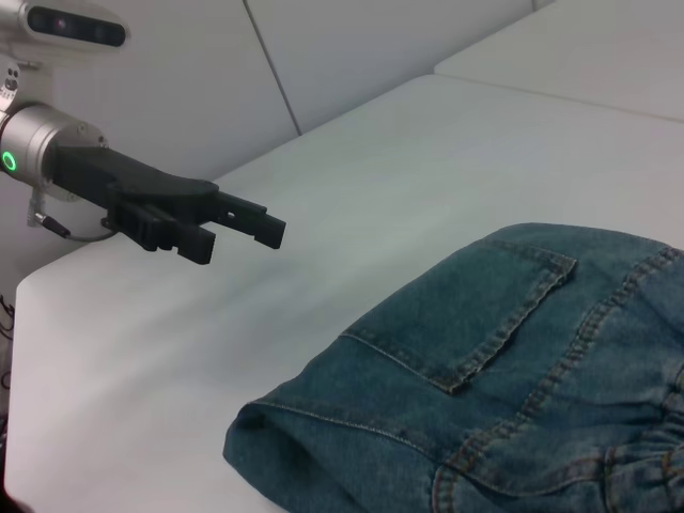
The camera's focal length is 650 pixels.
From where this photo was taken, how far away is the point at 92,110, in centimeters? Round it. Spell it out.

seventy-four centimetres

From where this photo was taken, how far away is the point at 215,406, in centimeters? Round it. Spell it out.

forty-four centimetres

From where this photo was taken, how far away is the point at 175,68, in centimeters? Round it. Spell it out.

seventy-five centimetres

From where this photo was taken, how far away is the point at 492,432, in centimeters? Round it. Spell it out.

thirty-two centimetres

